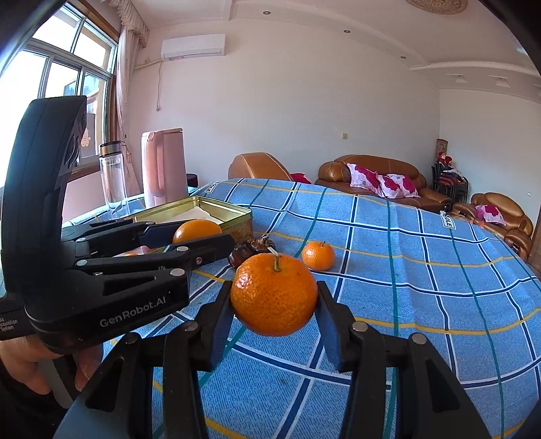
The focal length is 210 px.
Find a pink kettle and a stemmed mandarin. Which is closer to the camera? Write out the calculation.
Pink kettle: pixel (165, 165), depth ≈ 46.4 cm
Stemmed mandarin: pixel (274, 294), depth ≈ 9.0 cm
Comparison: 9.0 < 46.4
Answer: stemmed mandarin
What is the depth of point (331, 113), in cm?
247.0
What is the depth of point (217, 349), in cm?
7.1
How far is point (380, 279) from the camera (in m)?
0.26
